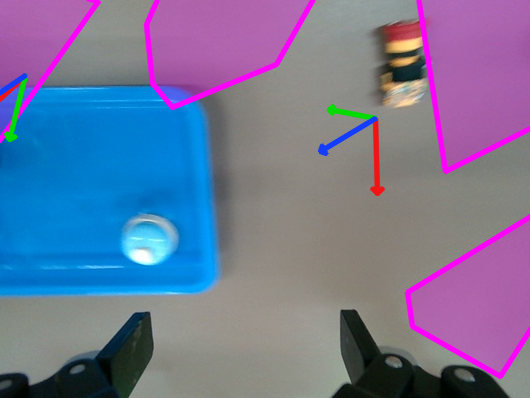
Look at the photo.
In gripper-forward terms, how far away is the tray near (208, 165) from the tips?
8.9 in
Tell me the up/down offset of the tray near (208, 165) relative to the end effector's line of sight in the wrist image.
2.9 in up
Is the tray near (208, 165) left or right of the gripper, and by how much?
2.2 in to the left
